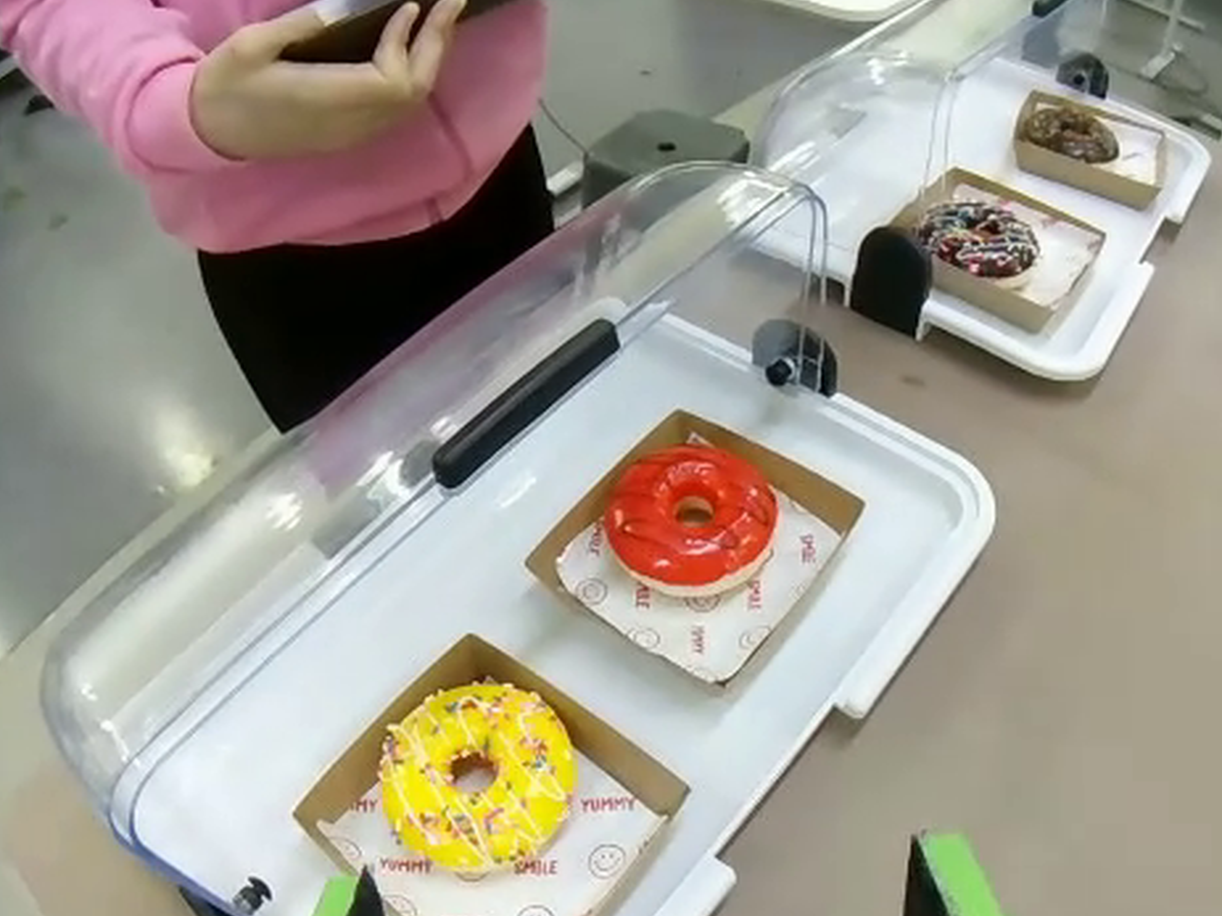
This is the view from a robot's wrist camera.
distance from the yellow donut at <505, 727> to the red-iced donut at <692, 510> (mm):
170
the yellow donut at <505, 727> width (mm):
90
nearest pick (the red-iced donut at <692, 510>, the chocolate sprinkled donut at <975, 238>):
red-iced donut
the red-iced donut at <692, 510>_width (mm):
92
